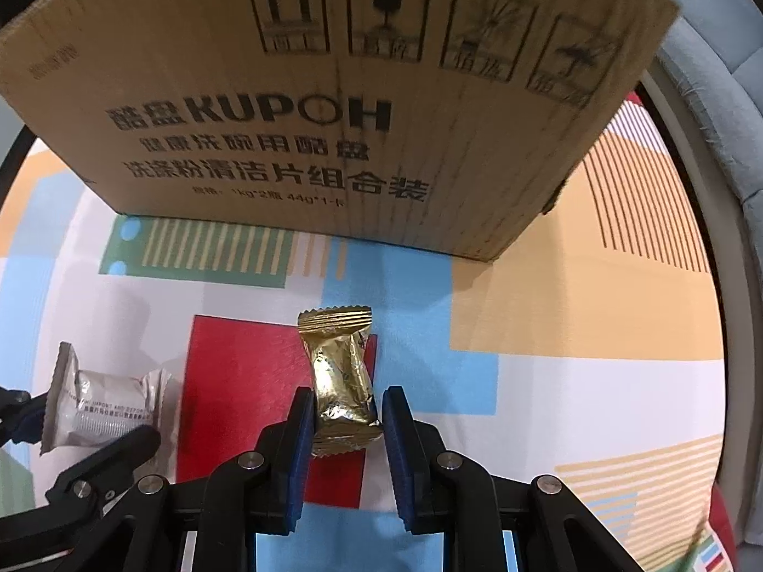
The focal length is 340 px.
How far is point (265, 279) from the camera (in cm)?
16.9
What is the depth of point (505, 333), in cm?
15.6
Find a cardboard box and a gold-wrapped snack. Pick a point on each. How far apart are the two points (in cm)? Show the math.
Cardboard box: at (415, 87), depth ≈ 7.0 cm
Gold-wrapped snack: at (332, 335), depth ≈ 12.2 cm
Offset across the image ≈ 6.8 cm
Depth offset = 12.2 - 7.0 = 5.2 cm
Straight-line distance = √(offset across the image² + depth offset²) = √(6.8² + 5.2²) = 8.6 cm
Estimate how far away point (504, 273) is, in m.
0.164
